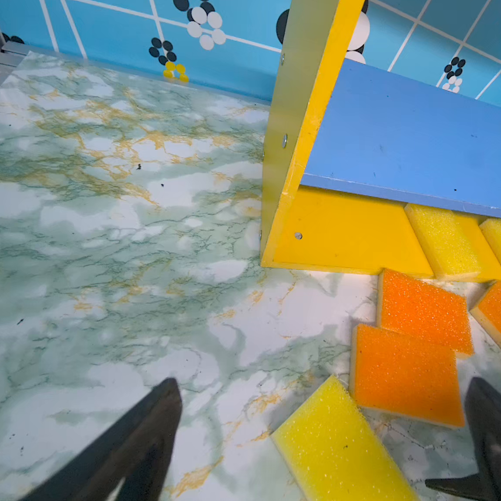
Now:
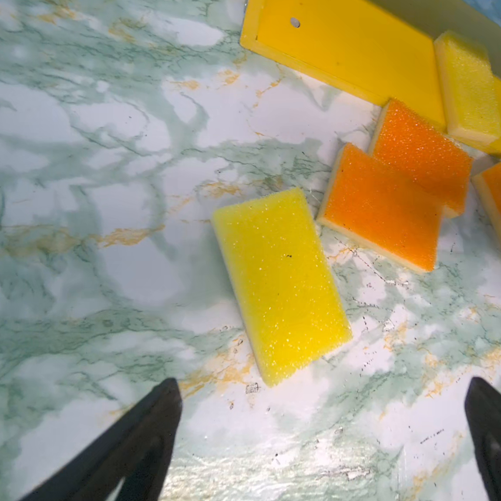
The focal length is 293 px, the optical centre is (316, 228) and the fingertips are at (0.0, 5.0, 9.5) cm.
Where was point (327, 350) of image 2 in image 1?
out of view
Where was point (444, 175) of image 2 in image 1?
[446, 323]
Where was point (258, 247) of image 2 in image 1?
[317, 449]
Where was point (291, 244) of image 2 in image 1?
[344, 435]
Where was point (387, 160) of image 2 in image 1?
[394, 327]
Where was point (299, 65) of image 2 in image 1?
[307, 266]
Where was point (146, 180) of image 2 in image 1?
[204, 415]
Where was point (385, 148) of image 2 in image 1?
[390, 316]
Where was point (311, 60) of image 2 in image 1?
[315, 260]
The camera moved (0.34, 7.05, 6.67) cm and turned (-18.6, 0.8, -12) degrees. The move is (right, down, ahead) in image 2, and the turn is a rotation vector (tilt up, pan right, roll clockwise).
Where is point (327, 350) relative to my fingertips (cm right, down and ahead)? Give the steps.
Same point in image 1: out of view, so can't triangulate
Depth by eye ≈ 21.3 cm
Right of the camera ≈ 0.8 cm
Down from the camera ≈ 8.3 cm
From the fingertips = (right, down, depth) − fingertips = (0.8, 8.3, 21.3) − (0.0, 5.0, 9.5) = (0.8, 3.3, 11.8) cm
Is that point where the fingertips would close? no
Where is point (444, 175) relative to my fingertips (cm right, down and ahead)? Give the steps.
Same point in image 1: (446, 323)
Lens distortion: small, but non-square pixels can throw off triangulation
Depth by eye ≈ 30.5 cm
Right of the camera ≈ 13.2 cm
Down from the camera ≈ -5.1 cm
From the fingertips = (right, down, depth) − fingertips = (13.2, -5.1, 30.5) − (0.0, 5.0, 9.5) = (13.2, -10.1, 21.0) cm
Is that point where the fingertips would close? no
